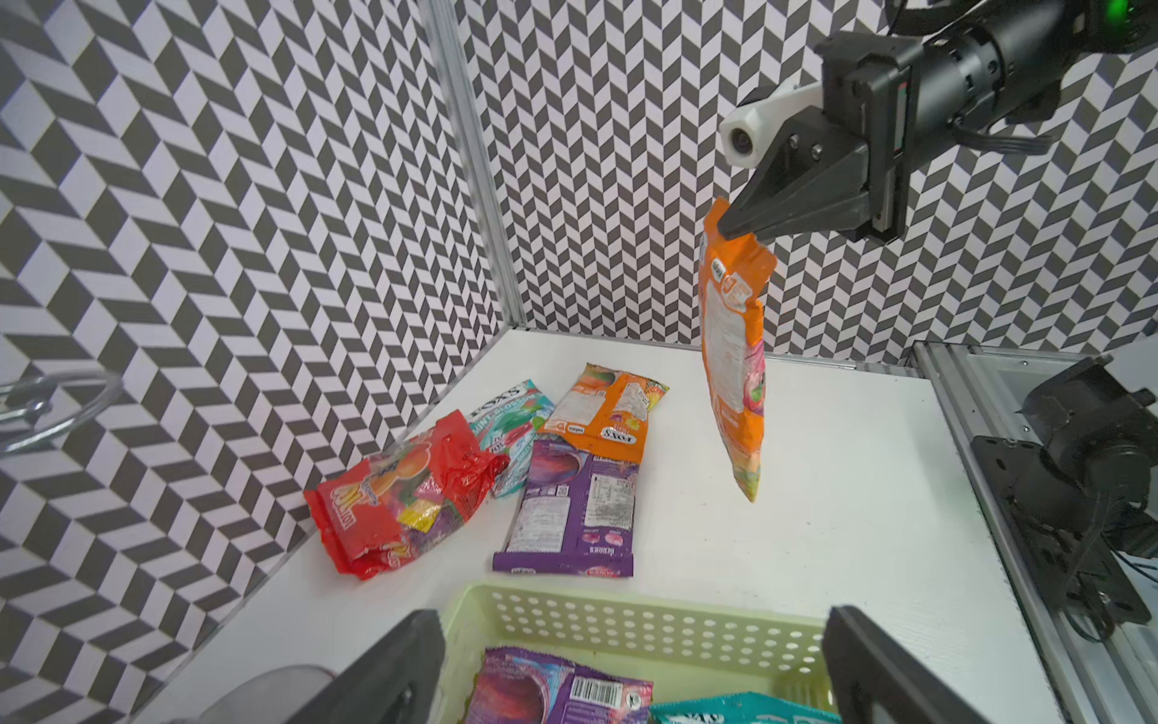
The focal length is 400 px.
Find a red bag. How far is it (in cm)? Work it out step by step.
Position in the image: (408, 496)
Endpoints: (388, 452), (438, 542)
Size in the image = sqrt((438 - 388)^2 + (542 - 452)^2) = 103 px
Physical size: about 10.9 cm
Distance from the camera = focal length * physical size / size in the image = 400 * 10.9 / 103 = 42.3 cm
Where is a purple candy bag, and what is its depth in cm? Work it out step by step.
Position in the image: (576, 508)
Endpoints: (562, 573), (569, 443)
Size in the image = sqrt((569 - 562)^2 + (573 - 443)^2) = 130 px
Physical size: about 14.0 cm
Distance from the camera = focal length * physical size / size in the image = 400 * 14.0 / 130 = 43.1 cm
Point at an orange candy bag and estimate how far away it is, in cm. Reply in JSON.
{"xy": [737, 265], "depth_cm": 25.0}
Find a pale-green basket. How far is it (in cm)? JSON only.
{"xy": [701, 650], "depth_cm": 30.2}
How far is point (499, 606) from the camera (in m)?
0.31
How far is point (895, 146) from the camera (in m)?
0.22
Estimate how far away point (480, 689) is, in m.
0.29
